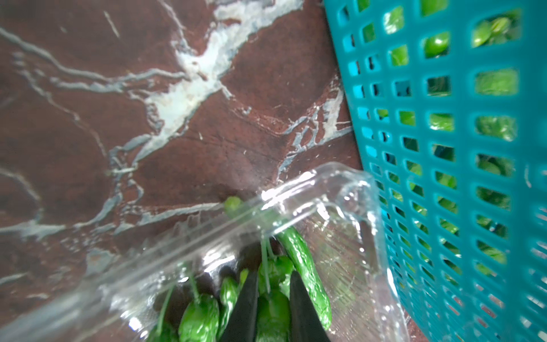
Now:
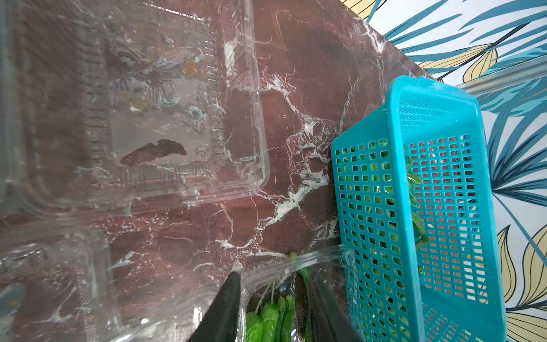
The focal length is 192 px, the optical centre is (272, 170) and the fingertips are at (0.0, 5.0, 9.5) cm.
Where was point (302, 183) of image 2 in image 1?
[217, 20]
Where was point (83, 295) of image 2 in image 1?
out of view
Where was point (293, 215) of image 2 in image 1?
[214, 113]
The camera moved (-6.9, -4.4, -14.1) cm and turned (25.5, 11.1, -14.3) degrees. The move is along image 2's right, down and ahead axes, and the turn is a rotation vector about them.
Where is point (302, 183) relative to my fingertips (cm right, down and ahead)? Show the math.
Same point in image 1: (217, 20)
Lens distortion: small
With the camera's turn undone = (217, 20) rotated by (-25.5, -11.1, 14.3) degrees = (215, 112)
Parallax in x = 215 - 302 = -87 px
Pixels from centre = 215 - 272 = -57 px
Depth = (focal length × move right - pixels from centre × move ahead) / parallax = (192 × (-6.9) - (-57) × (-14.1)) / (-87) = (-1324.8 - 803.7) / (-87) = -2128.5 / (-87) = 24.5 cm
Right of the camera = (x - centre x) × depth / focal length = (302 - 272) × 24.5 / 192 = 3.8 cm
Down from the camera = (y - centre y) × depth / focal length = (183 - 170) × 24.5 / 192 = 1.7 cm
Offset = (right, down, depth) - fingertips = (3.8, 1.7, 24.5) - (0.0, 5.0, 9.5) = (3.8, -3.3, 15.0) cm
Between the fingers? no
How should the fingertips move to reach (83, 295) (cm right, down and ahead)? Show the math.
Same point in image 1: out of view, so can't triangulate
Estimated depth ≈ 13.4 cm
Right of the camera ≈ -13.3 cm
Down from the camera ≈ 8.3 cm
Offset = (right, down, depth) - fingertips = (-13.3, 8.3, 13.4) - (0.0, 5.0, 9.5) = (-13.3, 3.3, 3.9) cm
Between the fingers? no
